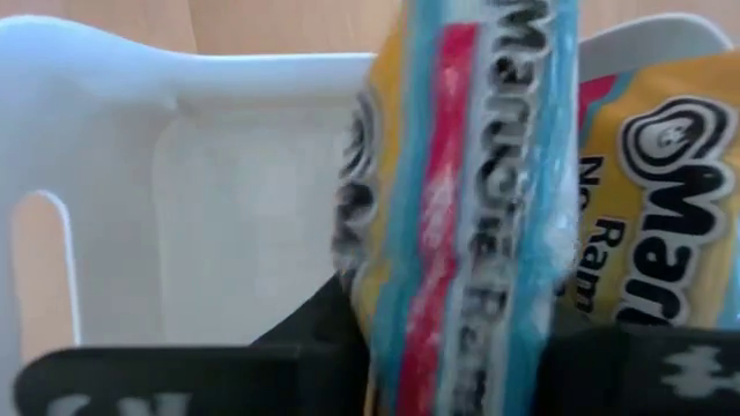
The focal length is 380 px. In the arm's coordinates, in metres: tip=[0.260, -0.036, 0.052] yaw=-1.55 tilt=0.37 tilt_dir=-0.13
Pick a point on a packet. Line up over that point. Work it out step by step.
Packet: at (456, 236)
Spot straight below the gripper: (407, 272)
Gap right in the picture ≈ -0.001 m
Gap up in the picture ≈ 0.014 m
Picture right, in the arm's axes = (cos(yaw), sin(yaw)) = (cos(-1.55), sin(-1.55)) = (0.021, -1.000)
Picture up, in the arm's axes = (-sin(yaw), cos(yaw)) = (1.000, 0.021)
Move = gap right * picture right + gap up * picture up = -0.001 * (0.021, -1.000) + 0.014 * (1.000, 0.021) = (0.014, 0.001) m
Goal = tip + move = (0.260, -0.036) + (0.014, 0.001) = (0.274, -0.035) m
Distance to move = sqrt(0.014^2 + 0.001^2) = 0.014 m
Already lined up (within 0.02 m)? 0.014 < 0.02, so yes
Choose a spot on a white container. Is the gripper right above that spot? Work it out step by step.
White container: at (174, 145)
Spot straight below the gripper: (407, 272)
Gap right in the picture ≈ -0.088 m
Gap up in the picture ≈ 0.045 m
Picture right, in the arm's axes = (cos(yaw), sin(yaw)) = (cos(-1.55), sin(-1.55)) = (0.021, -1.000)
Picture up, in the arm's axes = (-sin(yaw), cos(yaw)) = (1.000, 0.021)
Move = gap right * picture right + gap up * picture up = -0.088 * (0.021, -1.000) + 0.045 * (1.000, 0.021) = (0.043, 0.089) m
Goal = tip + move = (0.260, -0.036) + (0.043, 0.089) = (0.303, 0.053) m
Distance to move = sqrt(0.043^2 + 0.089^2) = 0.099 m
Lined up (within 0.02 m)? 0.099 >= 0.02, so no
